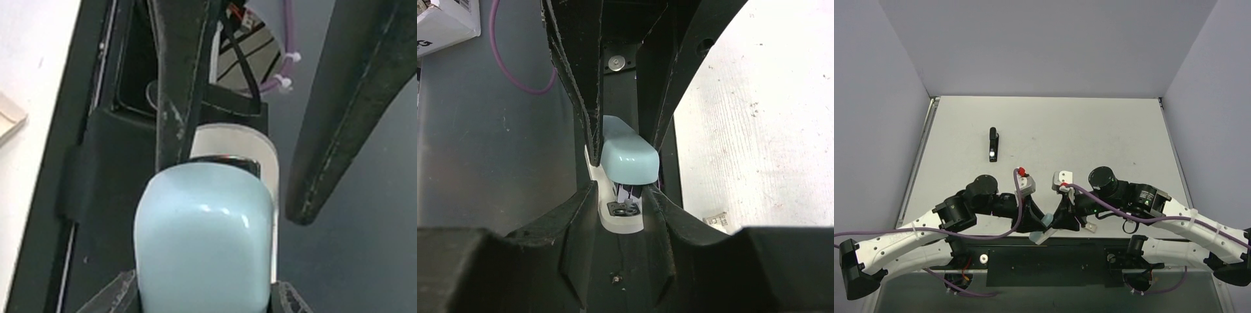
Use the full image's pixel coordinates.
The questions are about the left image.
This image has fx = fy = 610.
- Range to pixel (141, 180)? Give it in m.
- ~0.427 m
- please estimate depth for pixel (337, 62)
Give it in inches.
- ~5.1 in
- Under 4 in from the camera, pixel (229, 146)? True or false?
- false
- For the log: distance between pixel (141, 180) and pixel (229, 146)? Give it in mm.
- ~270 mm
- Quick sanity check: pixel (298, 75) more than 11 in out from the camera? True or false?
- true
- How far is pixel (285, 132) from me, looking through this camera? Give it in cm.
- ~50.8 cm
